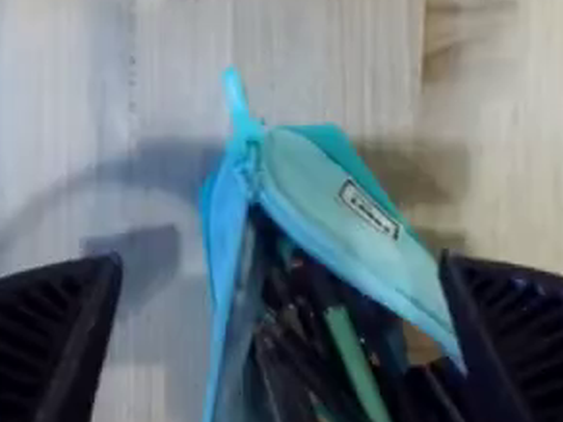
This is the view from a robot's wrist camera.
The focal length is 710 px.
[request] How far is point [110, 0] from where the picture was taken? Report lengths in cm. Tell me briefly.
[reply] The distance between the lens and point [110, 0] is 33.2 centimetres.
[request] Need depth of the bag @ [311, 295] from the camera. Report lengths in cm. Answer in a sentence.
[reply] The picture puts the bag @ [311, 295] at a depth of 30.5 centimetres.
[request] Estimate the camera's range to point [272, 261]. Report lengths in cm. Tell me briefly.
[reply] Point [272, 261] appears at a camera distance of 30.3 centimetres.
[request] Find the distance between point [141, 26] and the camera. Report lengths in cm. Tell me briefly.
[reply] Point [141, 26] appears at a camera distance of 33.4 centimetres.
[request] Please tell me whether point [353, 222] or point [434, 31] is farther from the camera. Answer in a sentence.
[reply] Depth comparison of point [353, 222] and point [434, 31]: the farther is point [434, 31].
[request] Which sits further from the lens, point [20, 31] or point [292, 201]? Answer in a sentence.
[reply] In terms of distance to the camera, between point [292, 201] and point [20, 31] the larger belongs to point [20, 31].
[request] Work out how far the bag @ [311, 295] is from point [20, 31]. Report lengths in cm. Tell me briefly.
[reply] The distance from the bag @ [311, 295] to point [20, 31] is 18.4 centimetres.
